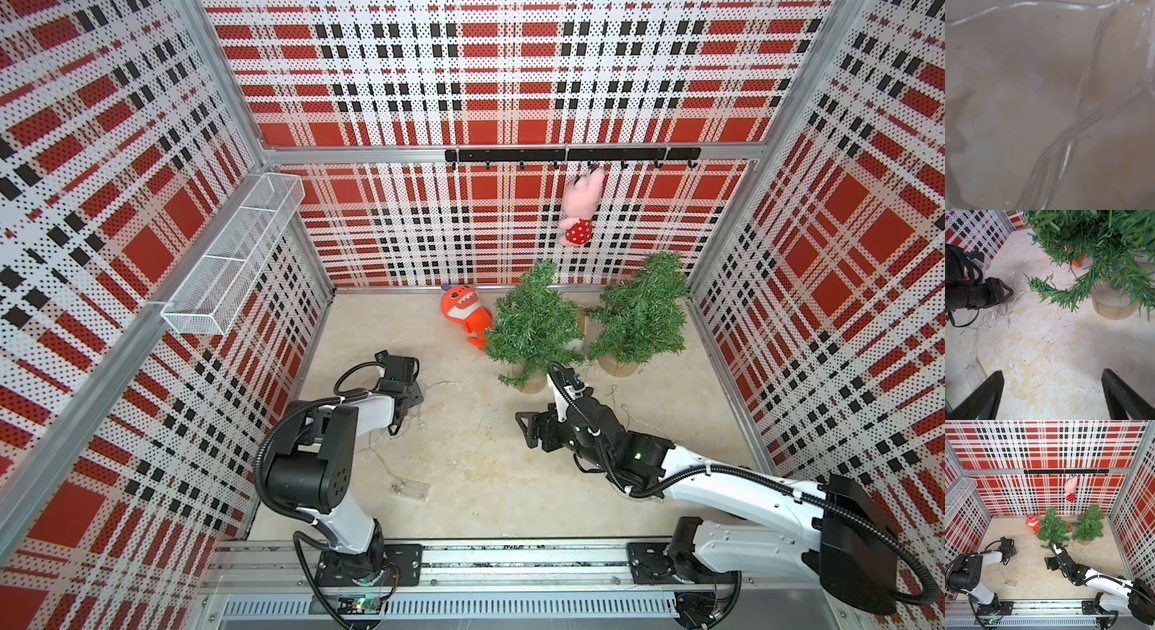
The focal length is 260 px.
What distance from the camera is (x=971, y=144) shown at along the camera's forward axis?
0.120 metres

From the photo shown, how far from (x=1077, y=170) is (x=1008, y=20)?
6.6cm

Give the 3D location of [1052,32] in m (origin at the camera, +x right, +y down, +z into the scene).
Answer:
(0.002, -0.029, 0.118)

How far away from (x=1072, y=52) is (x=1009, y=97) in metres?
0.030

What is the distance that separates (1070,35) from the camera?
0.382ft

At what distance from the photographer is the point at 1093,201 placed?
10.5cm

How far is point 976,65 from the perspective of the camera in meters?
0.124

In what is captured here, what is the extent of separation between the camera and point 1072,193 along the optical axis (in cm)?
10.7

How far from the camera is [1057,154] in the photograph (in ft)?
0.364

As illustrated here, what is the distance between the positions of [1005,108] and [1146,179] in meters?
0.062

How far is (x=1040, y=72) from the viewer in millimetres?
117

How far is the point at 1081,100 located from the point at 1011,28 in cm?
4.2

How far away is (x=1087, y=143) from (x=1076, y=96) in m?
0.018

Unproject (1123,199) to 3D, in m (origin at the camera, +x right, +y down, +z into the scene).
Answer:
(0.028, 0.035, 0.102)

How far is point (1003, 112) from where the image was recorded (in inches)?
4.67

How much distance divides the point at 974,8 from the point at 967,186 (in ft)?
0.221

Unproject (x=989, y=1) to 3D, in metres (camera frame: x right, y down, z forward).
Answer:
(-0.023, -0.042, 0.127)

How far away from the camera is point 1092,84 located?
4.37 inches
